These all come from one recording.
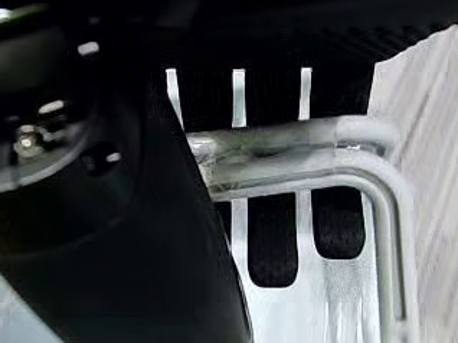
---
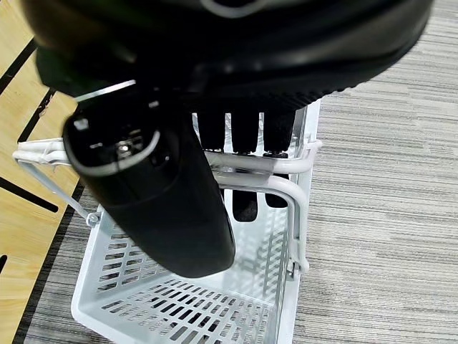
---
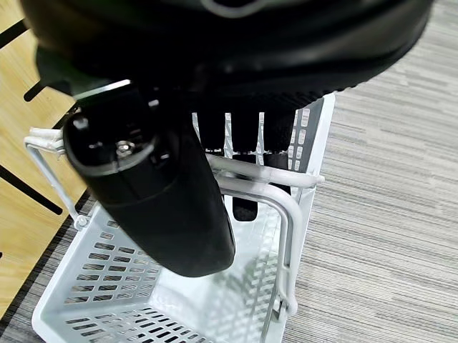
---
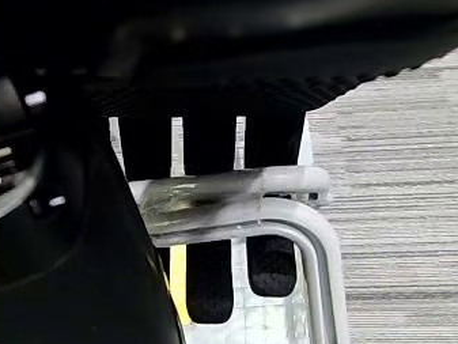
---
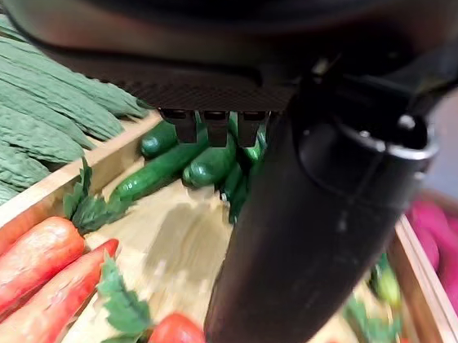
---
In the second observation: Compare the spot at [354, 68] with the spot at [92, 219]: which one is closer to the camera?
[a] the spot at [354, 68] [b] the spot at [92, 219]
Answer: a
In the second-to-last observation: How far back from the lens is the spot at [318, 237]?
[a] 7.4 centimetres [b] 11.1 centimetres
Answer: b
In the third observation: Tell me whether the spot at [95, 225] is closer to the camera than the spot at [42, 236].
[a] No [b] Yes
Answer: b
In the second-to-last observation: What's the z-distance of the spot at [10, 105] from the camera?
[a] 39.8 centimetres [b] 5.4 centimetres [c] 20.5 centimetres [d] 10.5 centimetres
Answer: b
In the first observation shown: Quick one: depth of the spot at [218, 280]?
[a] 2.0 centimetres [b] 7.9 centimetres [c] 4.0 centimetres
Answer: b
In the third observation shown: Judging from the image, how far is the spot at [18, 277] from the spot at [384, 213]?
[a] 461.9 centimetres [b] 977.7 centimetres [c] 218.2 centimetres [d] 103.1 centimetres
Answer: d
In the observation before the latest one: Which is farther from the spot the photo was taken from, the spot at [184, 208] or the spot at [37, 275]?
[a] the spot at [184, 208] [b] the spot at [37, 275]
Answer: a
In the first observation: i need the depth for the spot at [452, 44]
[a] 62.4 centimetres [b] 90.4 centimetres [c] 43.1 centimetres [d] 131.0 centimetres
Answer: b
